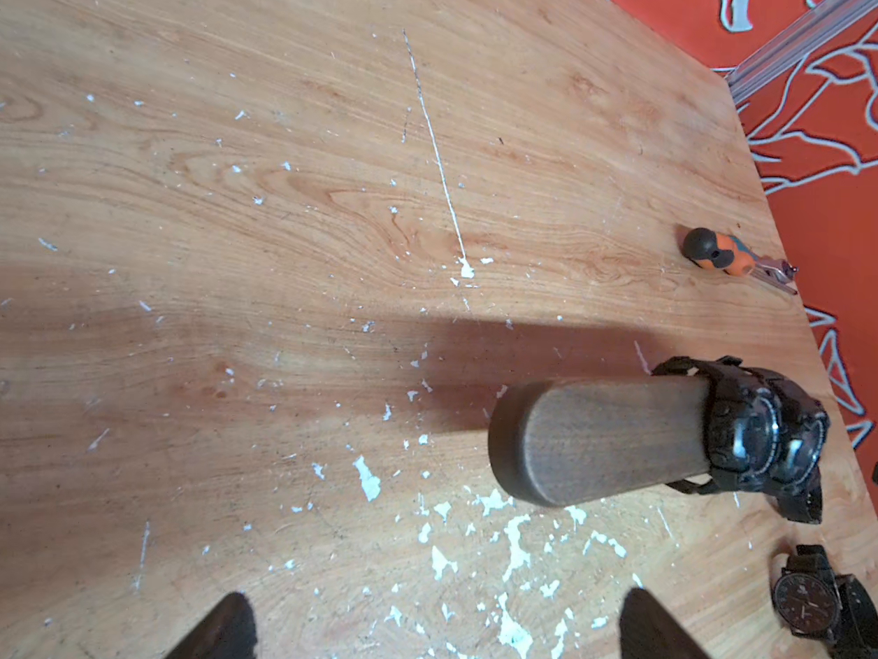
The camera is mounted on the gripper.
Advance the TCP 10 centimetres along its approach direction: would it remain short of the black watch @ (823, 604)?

Yes

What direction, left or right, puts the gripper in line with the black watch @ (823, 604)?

Right

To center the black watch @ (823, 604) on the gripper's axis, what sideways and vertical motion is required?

Right by 29.6 centimetres / down by 23.5 centimetres

